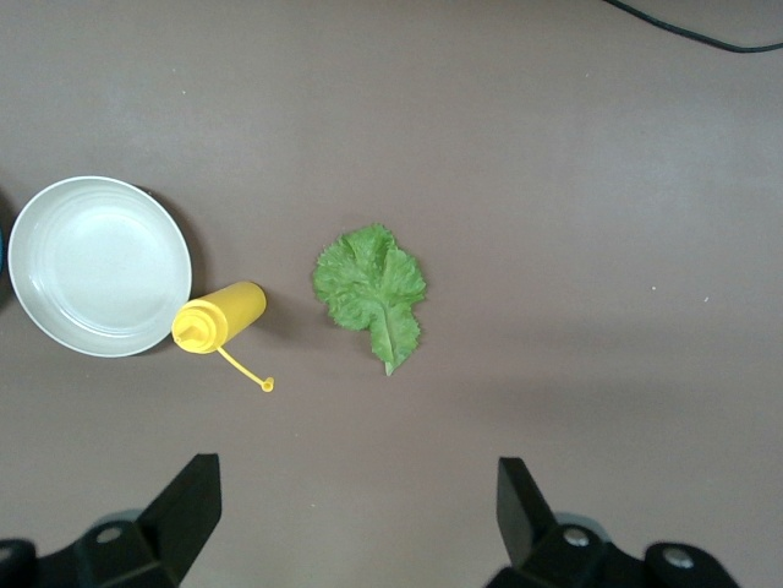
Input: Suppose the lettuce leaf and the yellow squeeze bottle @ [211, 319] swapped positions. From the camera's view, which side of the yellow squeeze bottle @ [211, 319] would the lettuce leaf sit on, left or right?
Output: left
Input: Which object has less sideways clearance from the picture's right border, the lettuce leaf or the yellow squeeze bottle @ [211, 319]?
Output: the lettuce leaf
